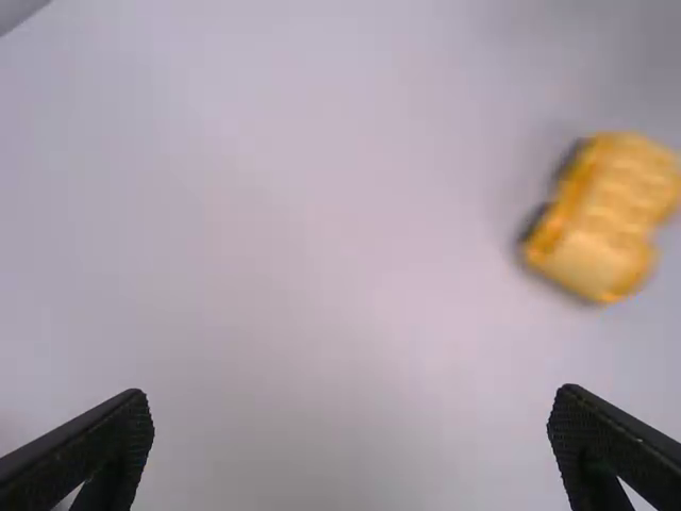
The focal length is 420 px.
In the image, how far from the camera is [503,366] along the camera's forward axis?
226 millimetres

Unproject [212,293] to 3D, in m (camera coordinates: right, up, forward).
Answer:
(-0.081, -0.020, 0.244)

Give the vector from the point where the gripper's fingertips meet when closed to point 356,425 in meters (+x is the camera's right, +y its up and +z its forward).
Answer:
(0.003, -0.054, 0.126)

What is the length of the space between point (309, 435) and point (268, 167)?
162 mm

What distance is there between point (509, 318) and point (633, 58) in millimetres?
204

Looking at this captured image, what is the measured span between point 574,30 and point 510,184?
0.131m

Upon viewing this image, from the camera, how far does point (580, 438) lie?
0.272 ft

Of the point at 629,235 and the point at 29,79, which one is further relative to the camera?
the point at 29,79

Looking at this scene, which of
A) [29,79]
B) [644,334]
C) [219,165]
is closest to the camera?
[644,334]

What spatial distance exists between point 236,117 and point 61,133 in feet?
0.396

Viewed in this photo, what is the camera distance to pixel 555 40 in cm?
28.5

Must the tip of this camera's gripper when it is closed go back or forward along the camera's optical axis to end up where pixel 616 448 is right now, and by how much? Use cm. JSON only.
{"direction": "back", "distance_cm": 2.3}

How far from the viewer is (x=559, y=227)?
0.697 feet

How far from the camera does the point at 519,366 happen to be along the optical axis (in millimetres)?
226

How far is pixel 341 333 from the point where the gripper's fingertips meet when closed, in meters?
0.140

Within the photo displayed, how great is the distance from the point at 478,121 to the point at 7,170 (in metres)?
0.311

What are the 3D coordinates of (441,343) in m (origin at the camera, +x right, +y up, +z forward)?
(0.051, -0.047, 0.231)

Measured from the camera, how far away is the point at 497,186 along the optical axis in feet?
0.840

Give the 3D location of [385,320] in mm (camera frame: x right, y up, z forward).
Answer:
(20, -35, 236)

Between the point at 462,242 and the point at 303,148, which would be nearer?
the point at 462,242

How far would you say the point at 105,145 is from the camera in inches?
10.82

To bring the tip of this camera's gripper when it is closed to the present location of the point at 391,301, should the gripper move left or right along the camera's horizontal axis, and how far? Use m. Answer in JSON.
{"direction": "right", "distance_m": 0.023}

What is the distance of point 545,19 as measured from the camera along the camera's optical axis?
0.290 m

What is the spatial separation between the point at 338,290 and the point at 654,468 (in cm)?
18.6

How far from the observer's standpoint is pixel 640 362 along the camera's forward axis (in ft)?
0.736

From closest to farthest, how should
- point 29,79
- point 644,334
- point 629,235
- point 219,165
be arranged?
point 629,235 < point 644,334 < point 219,165 < point 29,79

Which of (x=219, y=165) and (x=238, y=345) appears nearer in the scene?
(x=238, y=345)
